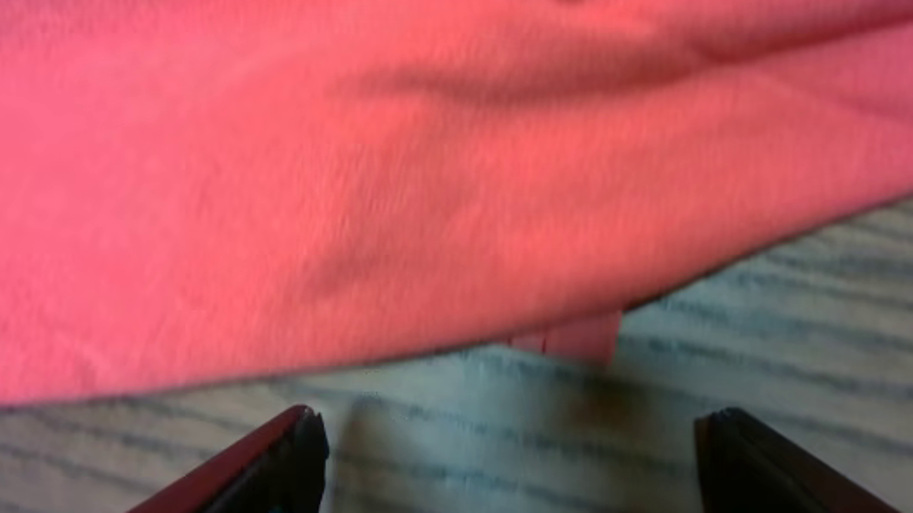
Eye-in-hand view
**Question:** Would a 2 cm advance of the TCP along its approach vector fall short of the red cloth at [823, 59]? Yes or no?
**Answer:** Yes.

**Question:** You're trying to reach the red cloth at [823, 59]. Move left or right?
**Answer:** Right.

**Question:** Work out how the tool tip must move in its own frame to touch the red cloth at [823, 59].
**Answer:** 5.9 cm to the right / 5.7 cm up / 4.0 cm forward.

